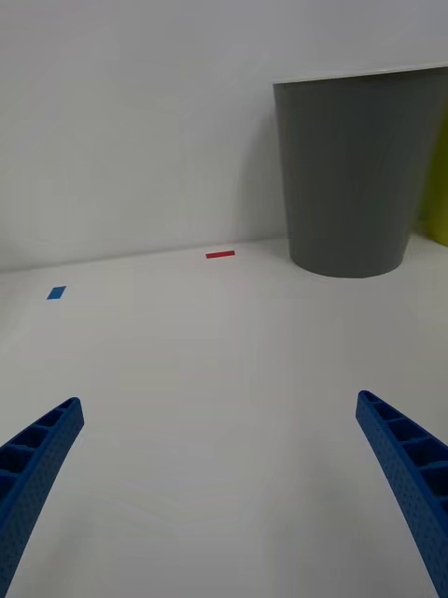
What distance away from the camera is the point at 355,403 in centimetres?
29.6

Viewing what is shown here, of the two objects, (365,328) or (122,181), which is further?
(122,181)

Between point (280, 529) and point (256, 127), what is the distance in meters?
0.502

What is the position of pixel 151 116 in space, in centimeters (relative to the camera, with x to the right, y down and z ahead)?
(-9.9, -25.8, 50.9)

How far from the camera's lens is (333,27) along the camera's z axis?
0.486m

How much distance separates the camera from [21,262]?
0.588 meters

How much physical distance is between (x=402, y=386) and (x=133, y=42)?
509 millimetres

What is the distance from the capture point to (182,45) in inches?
18.70

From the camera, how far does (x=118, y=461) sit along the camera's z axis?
0.268 m

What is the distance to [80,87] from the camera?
1.582 feet

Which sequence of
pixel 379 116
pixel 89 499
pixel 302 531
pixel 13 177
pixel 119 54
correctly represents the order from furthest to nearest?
pixel 13 177, pixel 119 54, pixel 379 116, pixel 89 499, pixel 302 531

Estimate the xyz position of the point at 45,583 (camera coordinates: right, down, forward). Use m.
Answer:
(-0.099, 0.158, 0.203)

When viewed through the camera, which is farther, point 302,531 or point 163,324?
point 163,324

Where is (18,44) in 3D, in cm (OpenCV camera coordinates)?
(-25.4, -31.8, 45.2)

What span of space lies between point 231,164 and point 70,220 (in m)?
0.262

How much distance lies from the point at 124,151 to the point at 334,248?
326 mm

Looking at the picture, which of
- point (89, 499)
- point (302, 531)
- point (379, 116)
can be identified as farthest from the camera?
point (379, 116)

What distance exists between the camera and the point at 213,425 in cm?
28.9

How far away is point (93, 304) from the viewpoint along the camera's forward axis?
1.567 feet

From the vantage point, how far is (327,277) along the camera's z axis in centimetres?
48.7

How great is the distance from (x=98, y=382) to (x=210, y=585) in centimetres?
20.0

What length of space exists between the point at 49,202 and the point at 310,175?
0.383m

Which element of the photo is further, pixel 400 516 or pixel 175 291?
pixel 175 291
